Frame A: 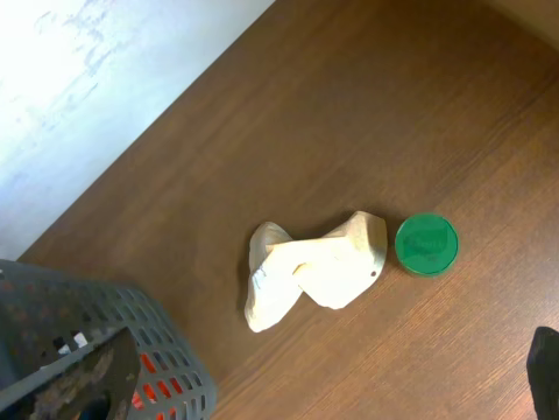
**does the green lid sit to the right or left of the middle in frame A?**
Right.

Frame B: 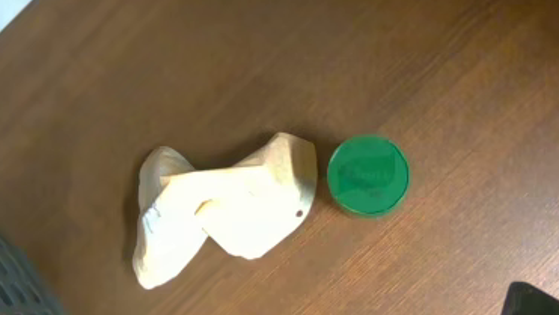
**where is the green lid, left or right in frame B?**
Right.

